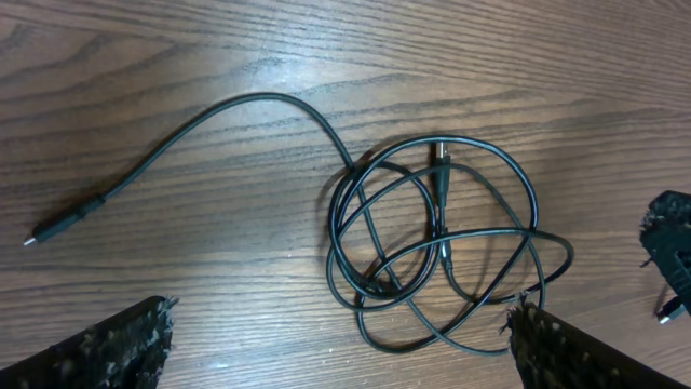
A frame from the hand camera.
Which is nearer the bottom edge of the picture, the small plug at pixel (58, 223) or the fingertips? The fingertips are closer to the bottom edge than the small plug at pixel (58, 223).
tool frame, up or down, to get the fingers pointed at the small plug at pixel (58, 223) The gripper should go down.
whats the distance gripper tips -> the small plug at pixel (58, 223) That's about 0.174 metres.
